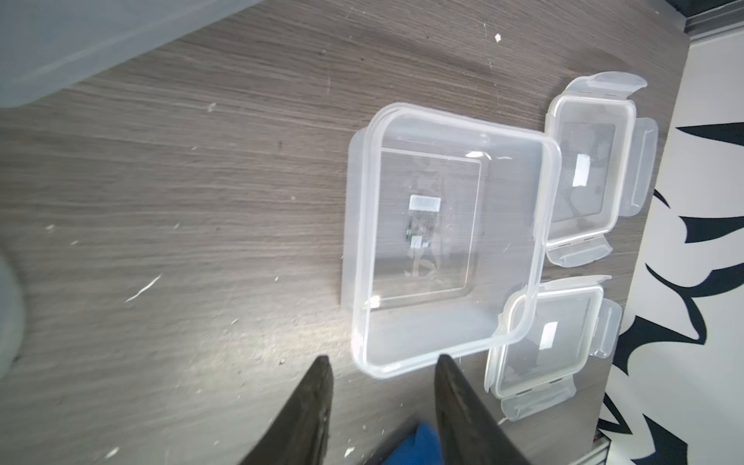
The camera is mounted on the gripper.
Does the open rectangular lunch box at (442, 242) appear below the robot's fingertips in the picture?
no
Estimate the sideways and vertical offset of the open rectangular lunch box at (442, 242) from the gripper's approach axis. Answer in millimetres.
right: 68 millimetres, down: 49 millimetres
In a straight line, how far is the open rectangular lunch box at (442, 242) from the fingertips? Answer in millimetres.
roughly 192 millimetres
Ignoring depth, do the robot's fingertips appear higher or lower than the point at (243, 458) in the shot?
higher
